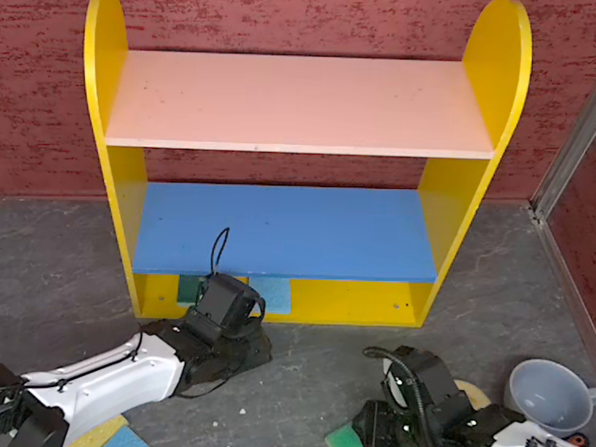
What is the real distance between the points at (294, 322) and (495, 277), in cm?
41.1
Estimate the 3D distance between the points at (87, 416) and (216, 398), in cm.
44.6
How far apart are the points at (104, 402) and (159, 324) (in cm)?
14.7
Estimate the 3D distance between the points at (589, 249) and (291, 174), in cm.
59.4
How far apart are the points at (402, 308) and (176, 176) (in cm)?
52.6
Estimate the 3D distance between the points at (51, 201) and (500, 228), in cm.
93.7
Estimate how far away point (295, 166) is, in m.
1.207
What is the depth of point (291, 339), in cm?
102.7
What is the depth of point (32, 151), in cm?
118.0
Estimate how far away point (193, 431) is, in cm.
92.1
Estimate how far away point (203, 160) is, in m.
1.192
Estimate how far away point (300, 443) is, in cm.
91.0
